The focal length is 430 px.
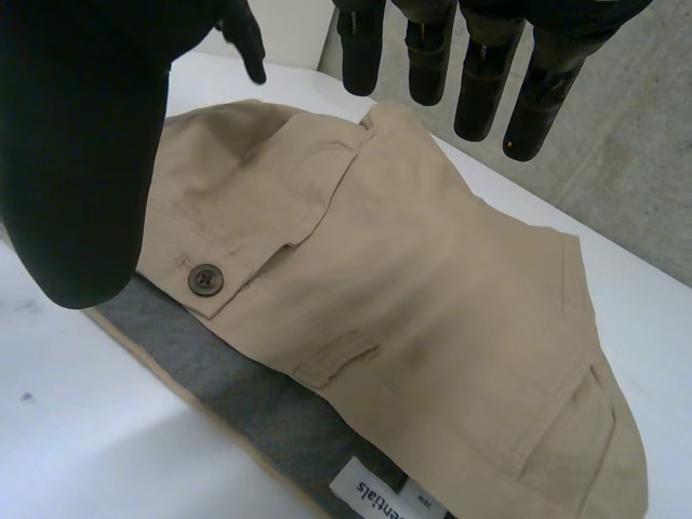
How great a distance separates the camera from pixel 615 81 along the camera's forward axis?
0.575 m

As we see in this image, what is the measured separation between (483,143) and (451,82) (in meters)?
0.121

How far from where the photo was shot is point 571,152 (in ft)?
2.062

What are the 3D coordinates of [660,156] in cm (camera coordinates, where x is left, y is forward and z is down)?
(-42.0, 55.8, -13.2)

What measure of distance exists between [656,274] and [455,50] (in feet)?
1.520

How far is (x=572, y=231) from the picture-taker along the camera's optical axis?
1.990 ft

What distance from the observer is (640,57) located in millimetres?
552

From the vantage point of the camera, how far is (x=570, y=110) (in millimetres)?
619

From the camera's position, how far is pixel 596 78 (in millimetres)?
589

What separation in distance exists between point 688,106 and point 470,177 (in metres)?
0.278

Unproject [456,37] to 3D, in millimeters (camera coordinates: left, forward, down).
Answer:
(-193, 711, -368)

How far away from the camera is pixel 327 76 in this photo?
2.951ft

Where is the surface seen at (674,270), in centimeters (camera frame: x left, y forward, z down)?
(-44.8, 56.9, 2.0)

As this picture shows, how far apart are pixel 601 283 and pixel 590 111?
25.9cm

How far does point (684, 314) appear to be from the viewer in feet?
1.664

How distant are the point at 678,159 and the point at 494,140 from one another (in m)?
0.250

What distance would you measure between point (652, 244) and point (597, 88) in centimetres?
23.1

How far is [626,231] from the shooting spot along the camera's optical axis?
0.600 metres
